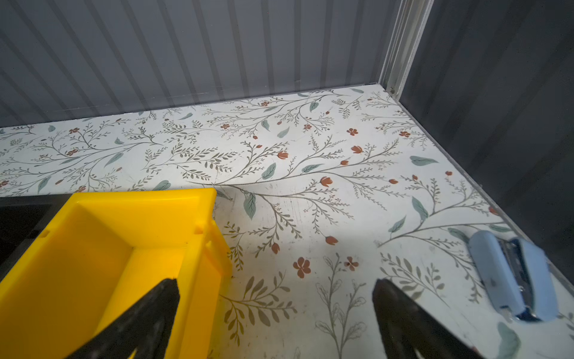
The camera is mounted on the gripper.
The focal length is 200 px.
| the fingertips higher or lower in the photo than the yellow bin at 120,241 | lower |
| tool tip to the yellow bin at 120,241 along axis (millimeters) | 85 |
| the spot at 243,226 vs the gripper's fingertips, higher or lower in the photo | higher |
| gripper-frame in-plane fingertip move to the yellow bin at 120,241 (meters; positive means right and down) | [-0.16, 0.05] |
